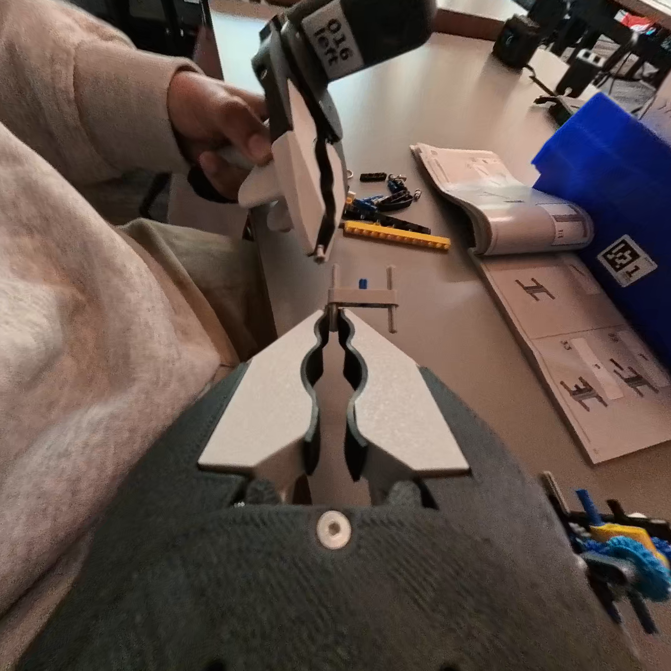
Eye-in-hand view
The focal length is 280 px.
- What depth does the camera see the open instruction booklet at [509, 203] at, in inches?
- 10.8 inches
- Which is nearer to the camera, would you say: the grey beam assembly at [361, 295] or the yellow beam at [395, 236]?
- The grey beam assembly
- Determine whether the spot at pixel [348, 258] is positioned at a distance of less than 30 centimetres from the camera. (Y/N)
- Y
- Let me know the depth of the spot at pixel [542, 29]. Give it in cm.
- 53.5 centimetres
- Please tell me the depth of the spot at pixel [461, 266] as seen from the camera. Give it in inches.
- 10.4 inches
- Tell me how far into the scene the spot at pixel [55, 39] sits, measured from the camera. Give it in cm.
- 18.2 centimetres
